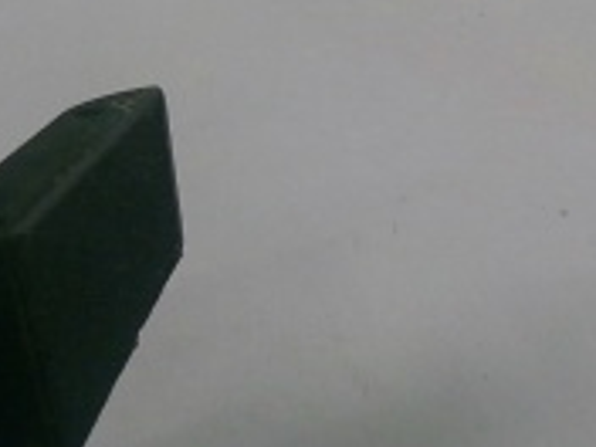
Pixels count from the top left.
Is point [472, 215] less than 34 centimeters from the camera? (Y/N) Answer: Y
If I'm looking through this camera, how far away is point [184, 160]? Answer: 18.7 centimeters
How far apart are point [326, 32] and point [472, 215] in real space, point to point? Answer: 8.0 centimeters
